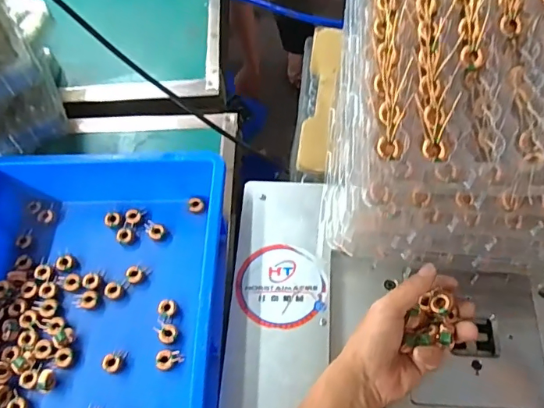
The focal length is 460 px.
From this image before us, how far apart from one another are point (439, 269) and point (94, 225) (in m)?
0.416

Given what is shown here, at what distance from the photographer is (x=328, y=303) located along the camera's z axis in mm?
478

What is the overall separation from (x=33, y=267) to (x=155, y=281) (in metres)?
0.146

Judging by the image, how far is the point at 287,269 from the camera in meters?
0.498

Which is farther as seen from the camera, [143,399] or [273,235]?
[273,235]

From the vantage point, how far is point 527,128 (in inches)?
15.78

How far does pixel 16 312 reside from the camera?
1.671 feet

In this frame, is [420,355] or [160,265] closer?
[420,355]

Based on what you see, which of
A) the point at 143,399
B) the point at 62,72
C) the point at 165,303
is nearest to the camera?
the point at 143,399

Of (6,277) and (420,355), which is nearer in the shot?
(420,355)

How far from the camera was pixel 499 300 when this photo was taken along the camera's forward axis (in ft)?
1.614

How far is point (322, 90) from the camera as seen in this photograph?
0.636 metres

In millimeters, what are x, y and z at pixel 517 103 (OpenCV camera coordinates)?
(217, -86, 412)

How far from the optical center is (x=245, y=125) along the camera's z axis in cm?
156.9

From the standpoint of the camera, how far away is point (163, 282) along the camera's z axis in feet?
1.756

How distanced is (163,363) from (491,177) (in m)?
0.363

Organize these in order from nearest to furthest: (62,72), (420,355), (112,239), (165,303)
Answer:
(420,355)
(165,303)
(112,239)
(62,72)

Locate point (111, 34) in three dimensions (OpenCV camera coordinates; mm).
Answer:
(-264, -273, 798)

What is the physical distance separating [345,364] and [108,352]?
0.872 feet

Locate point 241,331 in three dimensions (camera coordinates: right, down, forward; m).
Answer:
(-0.031, 0.133, 0.459)

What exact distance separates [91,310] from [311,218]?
0.892 ft

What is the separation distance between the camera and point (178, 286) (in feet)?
1.744

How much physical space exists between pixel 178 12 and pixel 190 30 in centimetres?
3.3
